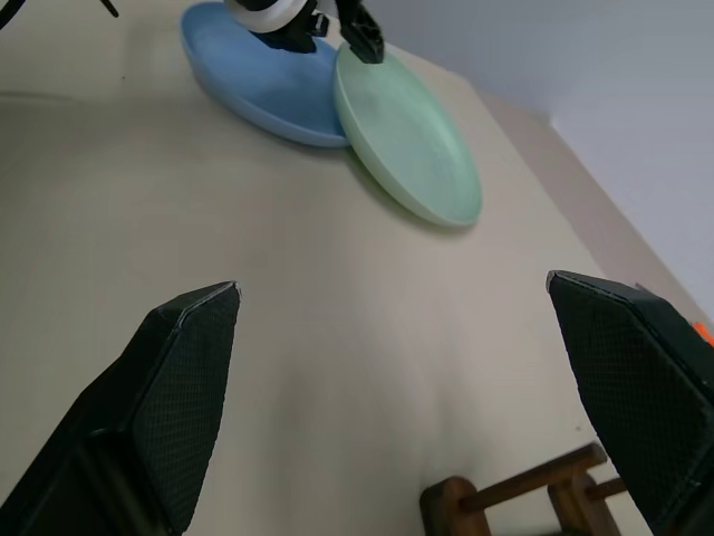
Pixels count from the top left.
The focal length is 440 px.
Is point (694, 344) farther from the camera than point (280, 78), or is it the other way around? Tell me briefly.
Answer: I'd go with point (280, 78).
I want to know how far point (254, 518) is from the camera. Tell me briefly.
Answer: Estimated at 17cm.
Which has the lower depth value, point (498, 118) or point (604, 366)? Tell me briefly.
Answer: Point (604, 366) sits closer.
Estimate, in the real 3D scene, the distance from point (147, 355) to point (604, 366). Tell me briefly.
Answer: 8cm
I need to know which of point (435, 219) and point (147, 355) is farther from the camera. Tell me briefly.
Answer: Looks like point (435, 219).
